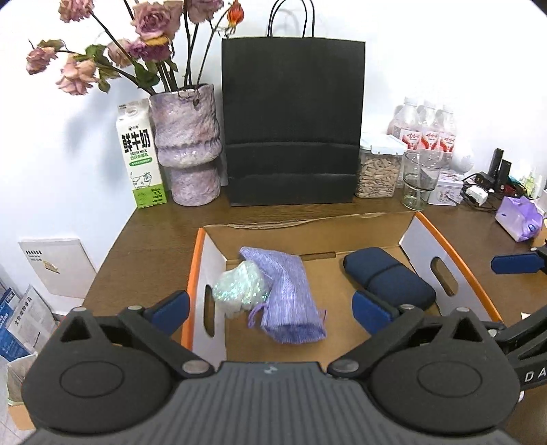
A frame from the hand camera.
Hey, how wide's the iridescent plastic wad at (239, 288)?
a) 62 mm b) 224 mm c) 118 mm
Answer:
a)
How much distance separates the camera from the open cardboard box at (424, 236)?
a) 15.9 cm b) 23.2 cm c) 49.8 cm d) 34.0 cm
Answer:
d)
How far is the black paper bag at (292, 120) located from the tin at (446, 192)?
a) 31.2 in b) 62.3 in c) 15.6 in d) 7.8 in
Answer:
c)
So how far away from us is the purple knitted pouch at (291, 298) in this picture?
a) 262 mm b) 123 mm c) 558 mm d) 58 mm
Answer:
a)
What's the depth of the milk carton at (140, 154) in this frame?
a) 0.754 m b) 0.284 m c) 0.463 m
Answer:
c)
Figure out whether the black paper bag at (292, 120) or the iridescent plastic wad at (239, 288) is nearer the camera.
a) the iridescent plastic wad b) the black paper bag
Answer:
a)
